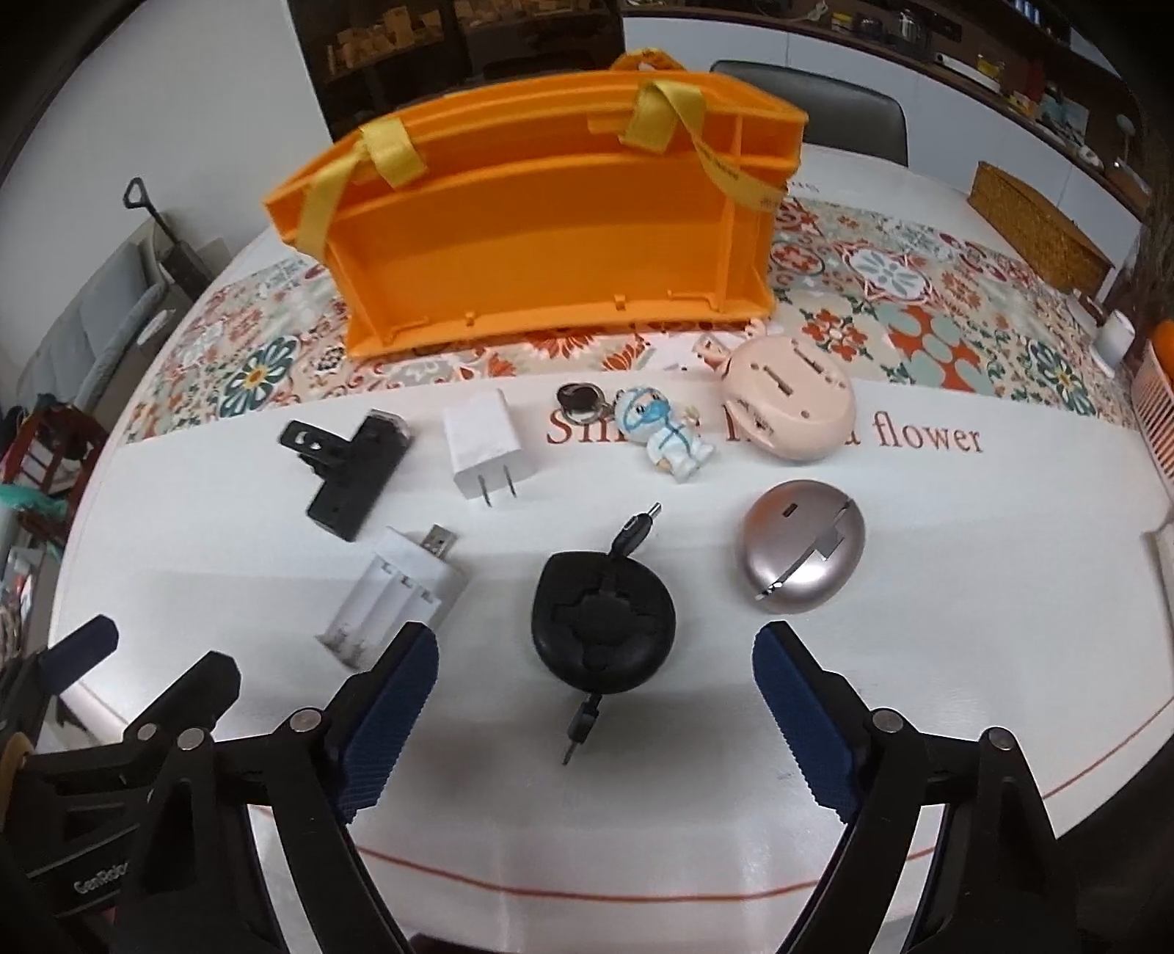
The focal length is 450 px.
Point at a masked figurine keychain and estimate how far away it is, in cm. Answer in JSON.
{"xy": [646, 419], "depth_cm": 20.6}
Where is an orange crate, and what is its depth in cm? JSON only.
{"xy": [532, 223], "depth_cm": 20.8}
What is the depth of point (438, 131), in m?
0.146
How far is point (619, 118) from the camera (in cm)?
14.4
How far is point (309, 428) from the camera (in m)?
0.197
